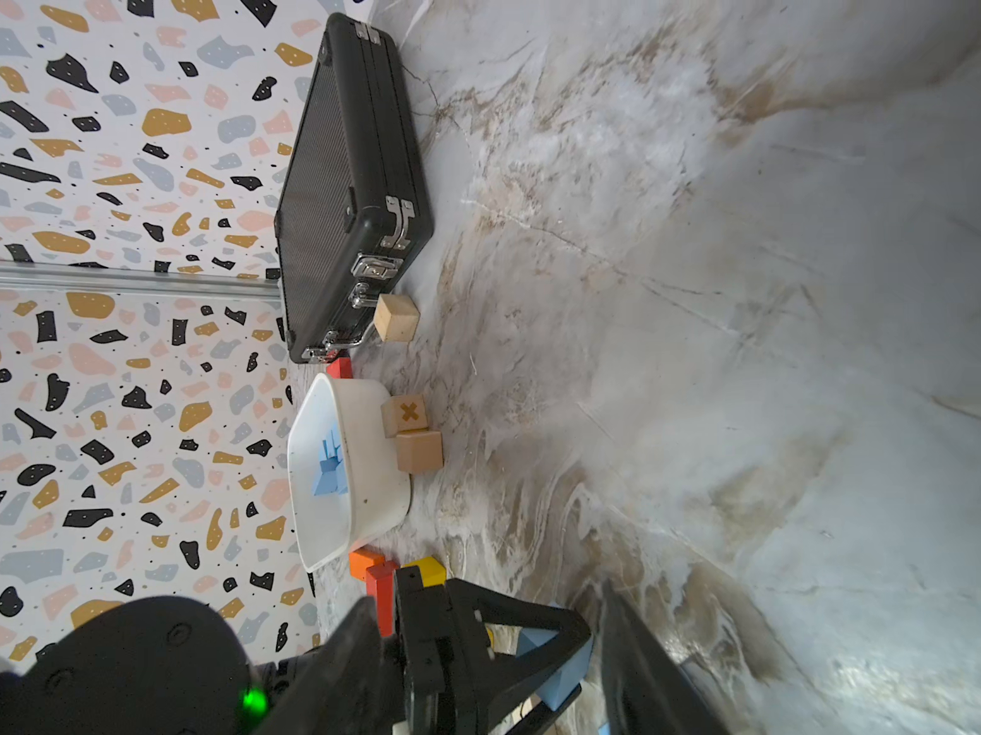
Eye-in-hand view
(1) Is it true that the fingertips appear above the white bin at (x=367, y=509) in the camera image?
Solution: no
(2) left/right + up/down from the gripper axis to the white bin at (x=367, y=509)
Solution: left 11.1 cm, down 17.8 cm
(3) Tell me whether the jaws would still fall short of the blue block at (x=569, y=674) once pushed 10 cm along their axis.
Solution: no
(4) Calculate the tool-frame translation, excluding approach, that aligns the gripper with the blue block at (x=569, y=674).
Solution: right 4.1 cm, down 14.5 cm
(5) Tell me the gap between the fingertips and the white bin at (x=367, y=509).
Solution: 30.6 cm
